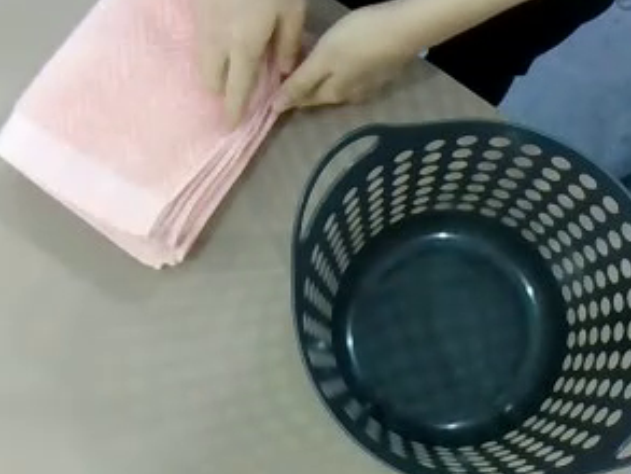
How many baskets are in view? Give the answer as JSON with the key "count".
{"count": 1}
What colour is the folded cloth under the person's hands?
The folded cloth is pink.
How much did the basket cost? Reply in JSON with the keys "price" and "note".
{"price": null, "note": "The photo doesn't show what the basket cost, so I can't tell."}
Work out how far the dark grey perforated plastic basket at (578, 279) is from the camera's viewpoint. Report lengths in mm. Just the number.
599
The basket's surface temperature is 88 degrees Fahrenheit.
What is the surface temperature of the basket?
88 degrees Fahrenheit
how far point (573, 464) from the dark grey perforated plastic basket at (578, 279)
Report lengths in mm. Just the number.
165
